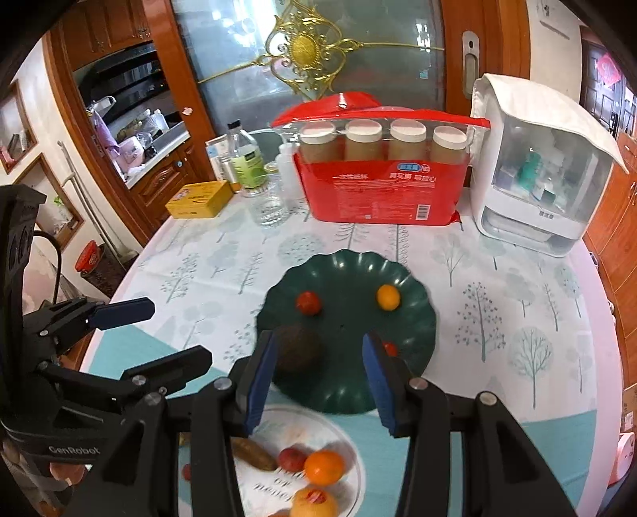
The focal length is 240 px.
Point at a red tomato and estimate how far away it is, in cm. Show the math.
Position in the image: (308, 302)
Edges: (296, 303), (320, 303)
Size in the image = 320 - 296 = 24 px
Real size ≈ 3.4 cm
Distance from the camera = focal length * real size / size in the image = 240 * 3.4 / 24 = 34.0 cm
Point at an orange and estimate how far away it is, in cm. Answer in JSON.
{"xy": [323, 465], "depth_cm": 19.4}
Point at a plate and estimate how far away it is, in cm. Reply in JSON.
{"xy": [346, 278], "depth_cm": 37.1}
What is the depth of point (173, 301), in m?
0.413
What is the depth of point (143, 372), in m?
0.085
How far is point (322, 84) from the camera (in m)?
0.421
